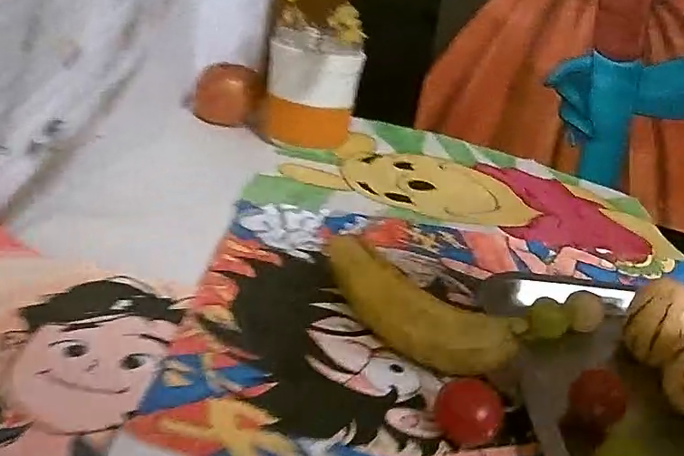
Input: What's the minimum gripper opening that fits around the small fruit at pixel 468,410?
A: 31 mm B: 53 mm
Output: A
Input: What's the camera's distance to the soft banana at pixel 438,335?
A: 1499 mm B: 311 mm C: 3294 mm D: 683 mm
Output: B
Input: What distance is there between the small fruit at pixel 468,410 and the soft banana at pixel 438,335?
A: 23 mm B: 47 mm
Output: B
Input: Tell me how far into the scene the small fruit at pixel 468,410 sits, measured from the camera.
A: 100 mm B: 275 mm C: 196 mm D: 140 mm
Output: B
